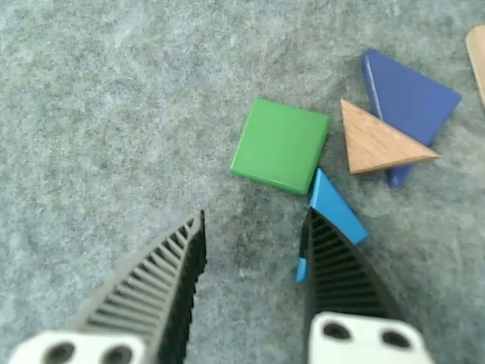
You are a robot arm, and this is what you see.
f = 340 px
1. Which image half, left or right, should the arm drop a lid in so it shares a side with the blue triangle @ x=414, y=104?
Right
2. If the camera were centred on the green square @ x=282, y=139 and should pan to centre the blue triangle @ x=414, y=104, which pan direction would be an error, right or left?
Left
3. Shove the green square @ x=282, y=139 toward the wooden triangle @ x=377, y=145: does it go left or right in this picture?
Right
